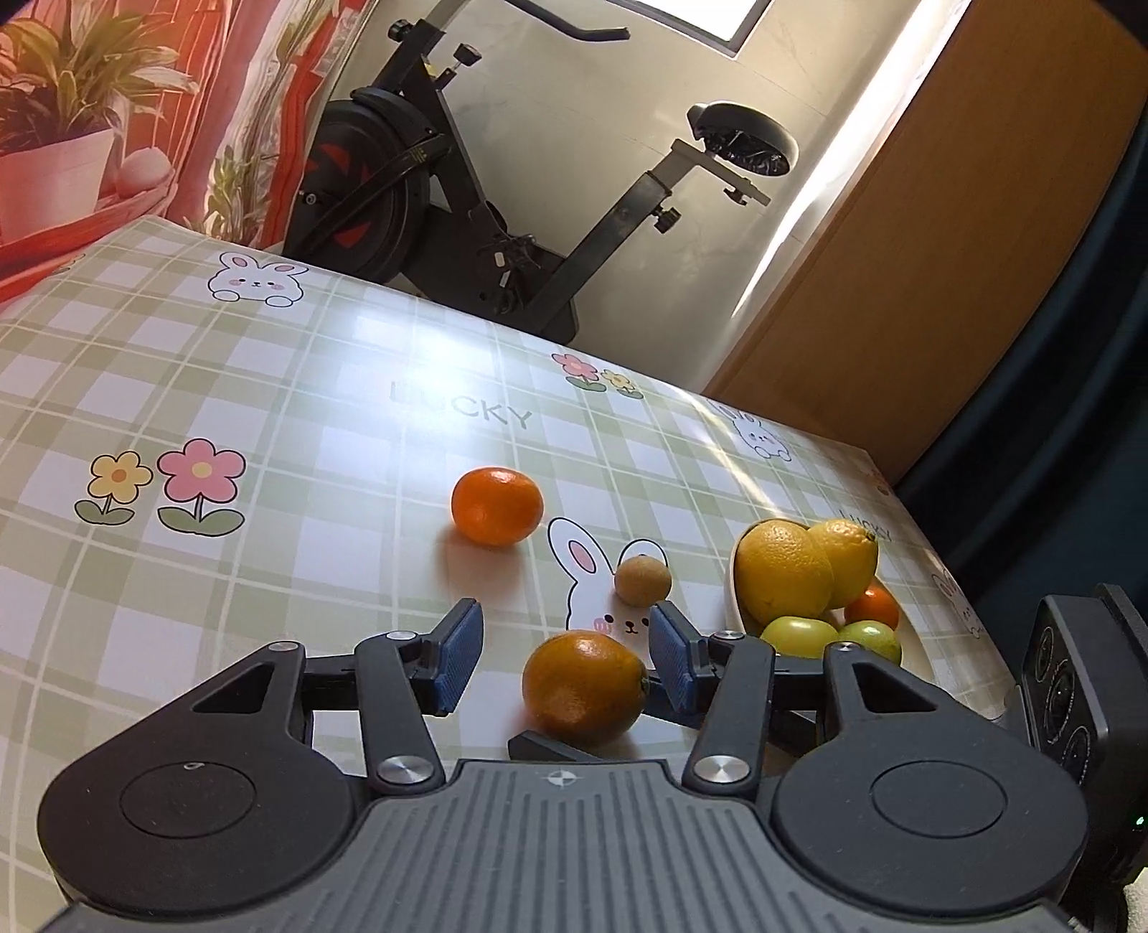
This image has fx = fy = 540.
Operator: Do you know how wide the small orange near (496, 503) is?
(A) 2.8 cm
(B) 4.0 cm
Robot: B
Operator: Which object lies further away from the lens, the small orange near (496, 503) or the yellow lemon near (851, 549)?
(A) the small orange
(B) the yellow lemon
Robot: B
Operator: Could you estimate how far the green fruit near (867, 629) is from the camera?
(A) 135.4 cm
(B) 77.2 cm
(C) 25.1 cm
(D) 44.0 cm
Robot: C
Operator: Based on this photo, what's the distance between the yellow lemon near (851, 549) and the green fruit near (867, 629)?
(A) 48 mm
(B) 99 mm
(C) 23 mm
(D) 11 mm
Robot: A
